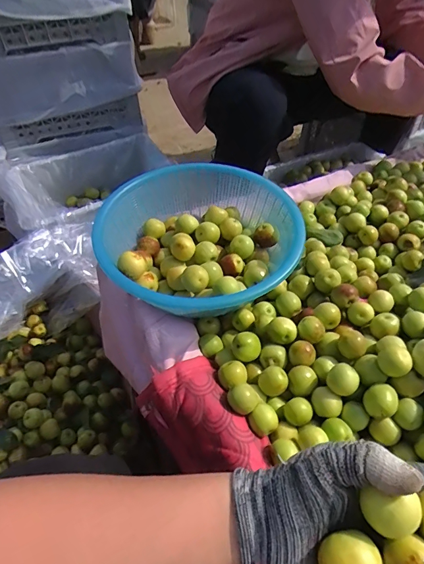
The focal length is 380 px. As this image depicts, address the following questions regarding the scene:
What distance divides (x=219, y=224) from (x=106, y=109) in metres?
0.822

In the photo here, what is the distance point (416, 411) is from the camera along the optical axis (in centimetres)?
40.6

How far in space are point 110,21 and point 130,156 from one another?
1.172 ft

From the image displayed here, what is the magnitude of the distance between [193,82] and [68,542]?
0.979 meters

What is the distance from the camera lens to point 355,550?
0.734 feet

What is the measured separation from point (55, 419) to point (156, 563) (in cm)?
56.8

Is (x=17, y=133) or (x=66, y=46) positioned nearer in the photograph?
(x=66, y=46)

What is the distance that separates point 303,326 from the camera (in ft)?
1.543

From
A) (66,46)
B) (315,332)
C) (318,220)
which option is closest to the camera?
(315,332)

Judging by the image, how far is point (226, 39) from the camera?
3.150 feet

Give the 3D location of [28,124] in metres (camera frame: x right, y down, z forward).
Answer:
(-0.576, -0.496, 1.205)

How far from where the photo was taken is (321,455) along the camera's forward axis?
0.781 feet

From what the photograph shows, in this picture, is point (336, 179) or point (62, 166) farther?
point (62, 166)

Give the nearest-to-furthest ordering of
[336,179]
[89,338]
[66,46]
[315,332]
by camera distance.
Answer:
[315,332], [336,179], [89,338], [66,46]

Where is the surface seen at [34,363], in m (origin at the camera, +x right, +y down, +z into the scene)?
(-0.380, 0.174, 0.822)

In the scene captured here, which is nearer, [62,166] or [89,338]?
[89,338]

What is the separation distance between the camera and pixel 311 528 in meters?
0.234

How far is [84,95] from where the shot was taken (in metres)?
1.090

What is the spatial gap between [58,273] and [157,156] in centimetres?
58.3

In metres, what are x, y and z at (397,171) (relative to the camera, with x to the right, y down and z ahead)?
(0.394, -0.236, 0.814)

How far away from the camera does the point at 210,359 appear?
1.629 ft

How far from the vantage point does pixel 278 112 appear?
793mm

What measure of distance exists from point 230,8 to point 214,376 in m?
0.910
